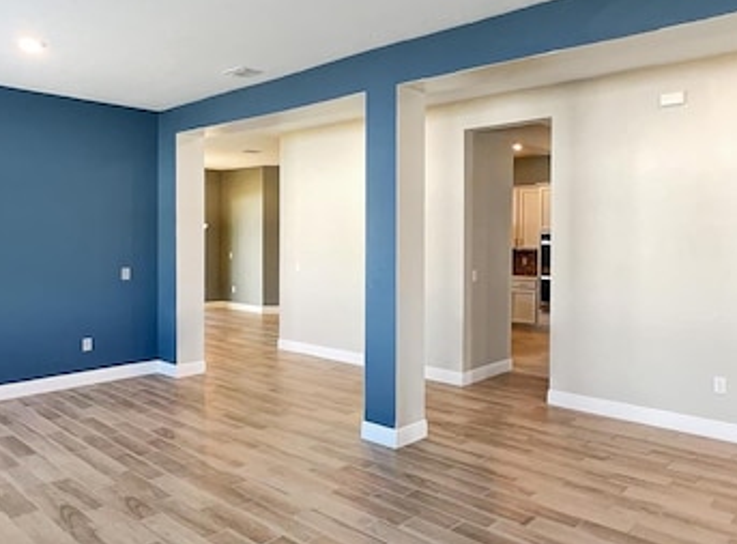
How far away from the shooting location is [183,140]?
635 cm

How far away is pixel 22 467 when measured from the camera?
12.4 feet

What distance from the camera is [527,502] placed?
3208 millimetres

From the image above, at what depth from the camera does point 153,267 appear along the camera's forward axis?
6.60m

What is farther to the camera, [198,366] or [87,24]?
[198,366]

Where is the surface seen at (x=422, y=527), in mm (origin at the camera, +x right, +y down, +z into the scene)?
(273, 1289, 2931)

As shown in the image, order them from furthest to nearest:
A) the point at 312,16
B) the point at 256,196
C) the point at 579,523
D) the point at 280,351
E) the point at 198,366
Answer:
the point at 256,196 → the point at 280,351 → the point at 198,366 → the point at 312,16 → the point at 579,523

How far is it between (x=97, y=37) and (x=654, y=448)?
4674mm

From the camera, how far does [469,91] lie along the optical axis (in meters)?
4.98

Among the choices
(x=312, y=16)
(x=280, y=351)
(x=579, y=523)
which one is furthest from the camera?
(x=280, y=351)

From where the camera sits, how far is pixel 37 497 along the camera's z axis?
10.9 ft

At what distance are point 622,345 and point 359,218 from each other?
3456mm

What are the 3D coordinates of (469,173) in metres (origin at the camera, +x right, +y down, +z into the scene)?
(1.03, -0.98, 6.03)

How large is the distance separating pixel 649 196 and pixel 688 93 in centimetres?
78

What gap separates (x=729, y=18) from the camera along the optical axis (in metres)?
2.80

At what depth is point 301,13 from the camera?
3.60 meters

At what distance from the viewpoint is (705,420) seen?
4.28 metres

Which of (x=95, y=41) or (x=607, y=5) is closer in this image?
(x=607, y=5)

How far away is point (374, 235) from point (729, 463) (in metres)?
2.78

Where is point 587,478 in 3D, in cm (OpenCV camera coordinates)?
(133, 126, 352)

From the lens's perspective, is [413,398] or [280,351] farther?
[280,351]

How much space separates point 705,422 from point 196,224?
17.0 feet

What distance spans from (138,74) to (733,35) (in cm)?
426
